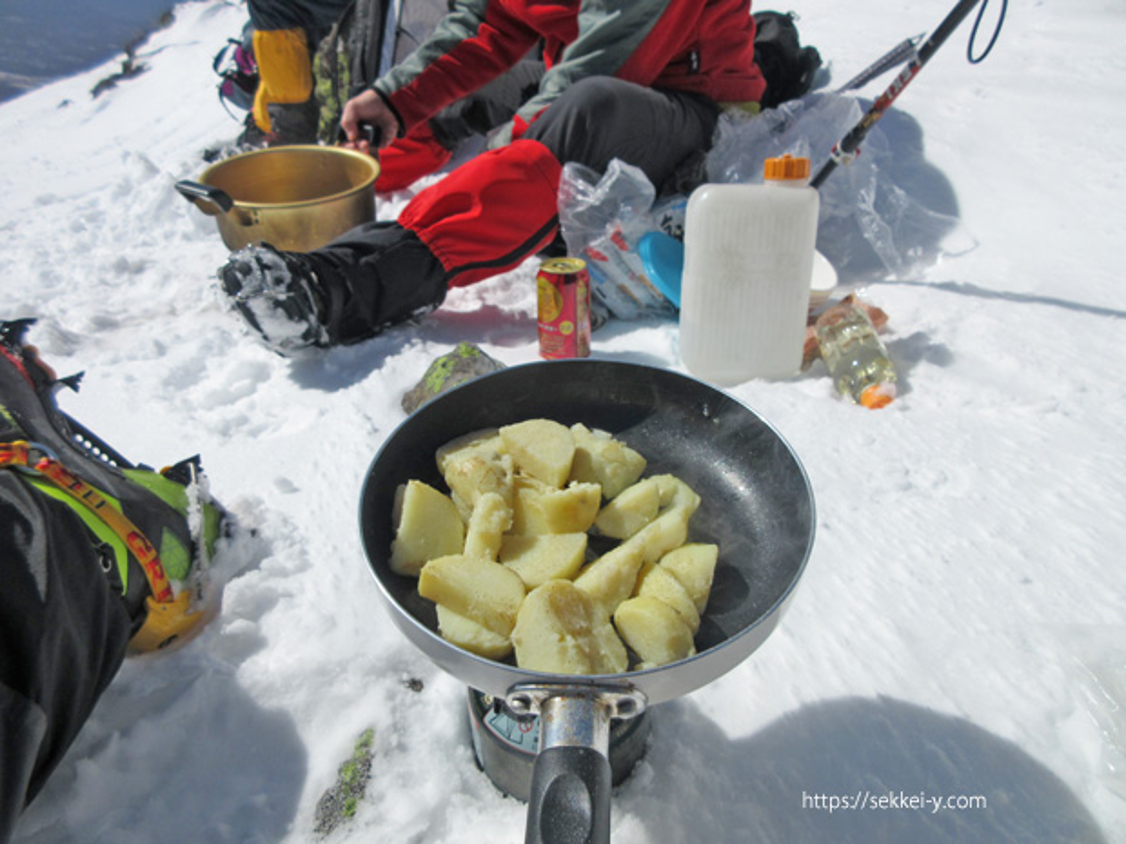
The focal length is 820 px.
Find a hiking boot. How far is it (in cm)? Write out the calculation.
Pixel: (276, 298)
Edge pixels: (237, 253), (320, 347)
Span in pixels = sqrt((320 - 237)^2 + (347 - 253)^2) = 125 px
True span: about 14.9 cm
Depth = focal length * true span / span in pixels = 820 * 14.9 / 125 = 97.7 cm
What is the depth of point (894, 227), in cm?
119.4
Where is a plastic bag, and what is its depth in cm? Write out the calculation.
Pixel: (856, 189)
Edge pixels: (725, 115), (967, 247)
Span in pixels = sqrt((967 - 725)^2 + (247 - 115)^2) = 276 px
True span: about 41.4 cm
Depth = focal length * true span / span in pixels = 820 * 41.4 / 276 = 123.0 cm
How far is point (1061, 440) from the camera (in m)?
0.834
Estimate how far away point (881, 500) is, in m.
0.793
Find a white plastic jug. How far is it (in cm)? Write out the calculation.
Pixel: (749, 274)
Edge pixels: (727, 385), (772, 158)
Span in pixels = sqrt((772 - 727)^2 + (385 - 158)^2) = 231 px
True span: about 27.3 cm
Depth = focal length * true span / span in pixels = 820 * 27.3 / 231 = 96.9 cm
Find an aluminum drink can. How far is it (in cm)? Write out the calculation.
Pixel: (563, 309)
Edge pixels: (562, 258), (565, 356)
Span in pixels = sqrt((565 - 562)^2 + (356 - 258)^2) = 98 px
True span: about 11.7 cm
Depth = focal length * true span / span in pixels = 820 * 11.7 / 98 = 97.9 cm
